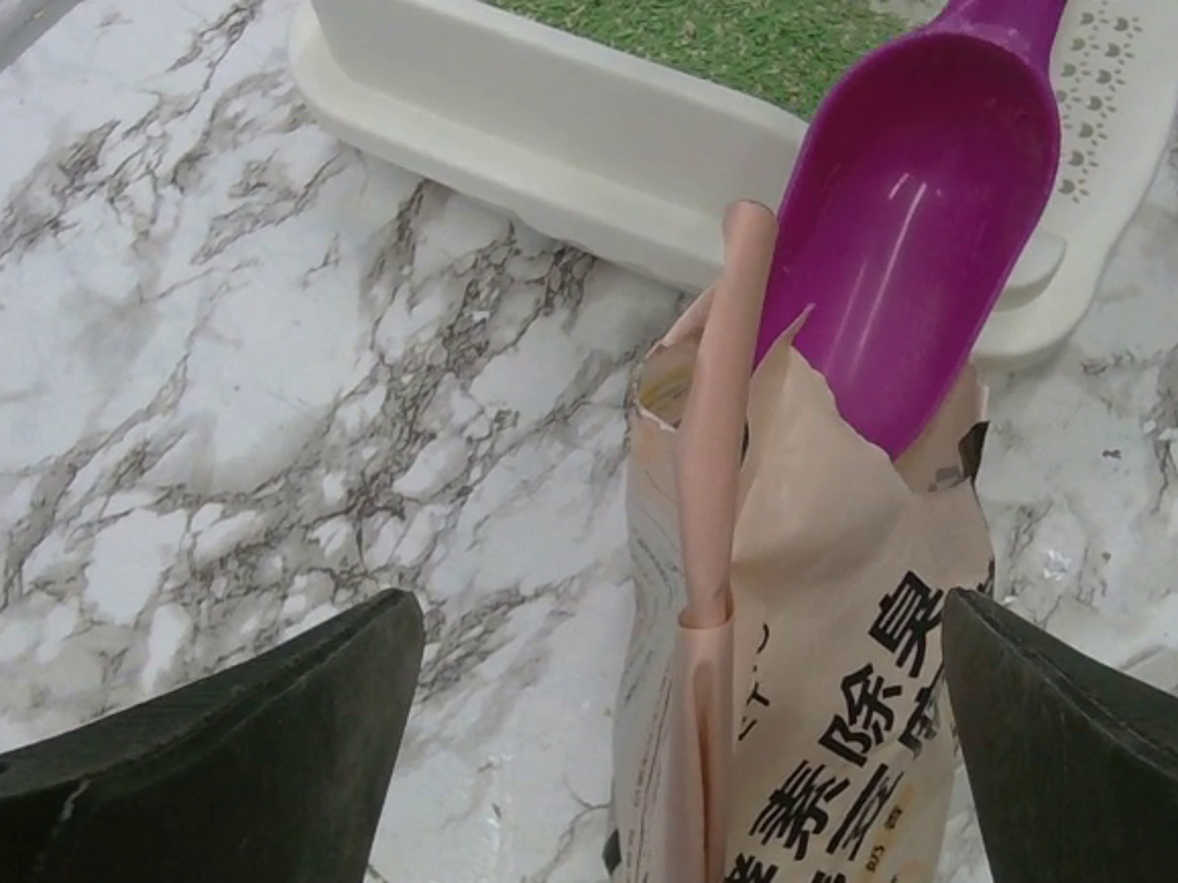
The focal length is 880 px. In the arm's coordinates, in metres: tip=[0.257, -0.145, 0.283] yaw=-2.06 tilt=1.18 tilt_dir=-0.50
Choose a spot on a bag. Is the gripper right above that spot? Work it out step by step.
Bag: pixel (806, 540)
Spot straight below the gripper: (679, 609)
Gap right in the picture ~ 0.025 m
Gap up in the picture ~ 0.018 m
Picture right, in the arm's axes = (cos(yaw), sin(yaw)) = (cos(-2.06), sin(-2.06)) = (-0.470, -0.883)
Picture up, in the arm's axes = (-sin(yaw), cos(yaw)) = (0.883, -0.470)
Move = gap right * picture right + gap up * picture up = 0.025 * (-0.470, -0.883) + 0.018 * (0.883, -0.470) = (0.004, -0.031) m
Goal = tip + move = (0.257, -0.145) + (0.004, -0.031) = (0.261, -0.176) m
Distance to move = sqrt(0.004**2 + (-0.031)**2) = 0.031 m
Lined up (within 0.02 m)? 0.031 >= 0.02, so no
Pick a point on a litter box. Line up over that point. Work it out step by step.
Litter box: pixel (609, 147)
Spot straight below the gripper: (679, 609)
Gap right in the picture ~ -0.035 m
Gap up in the picture ~ 0.221 m
Picture right, in the arm's axes = (cos(yaw), sin(yaw)) = (cos(-2.06), sin(-2.06)) = (-0.470, -0.883)
Picture up, in the arm's axes = (-sin(yaw), cos(yaw)) = (0.883, -0.470)
Move = gap right * picture right + gap up * picture up = -0.035 * (-0.470, -0.883) + 0.221 * (0.883, -0.470) = (0.212, -0.073) m
Goal = tip + move = (0.257, -0.145) + (0.212, -0.073) = (0.469, -0.218) m
Distance to move = sqrt(0.212**2 + (-0.073)**2) = 0.224 m
Lined up before the move (within 0.02 m)? 0.224 >= 0.02, so no
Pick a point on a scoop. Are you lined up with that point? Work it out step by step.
Scoop: pixel (920, 184)
Spot straight below the gripper: (679, 609)
Gap right in the picture ~ 0.054 m
Gap up in the picture ~ 0.102 m
Picture right, in the arm's axes = (cos(yaw), sin(yaw)) = (cos(-2.06), sin(-2.06)) = (-0.470, -0.883)
Picture up, in the arm's axes = (-sin(yaw), cos(yaw)) = (0.883, -0.470)
Move = gap right * picture right + gap up * picture up = 0.054 * (-0.470, -0.883) + 0.102 * (0.883, -0.470) = (0.065, -0.096) m
Goal = tip + move = (0.257, -0.145) + (0.065, -0.096) = (0.322, -0.241) m
Distance to move = sqrt(0.065**2 + (-0.096)**2) = 0.116 m
Lined up (within 0.02 m)? 0.116 >= 0.02, so no
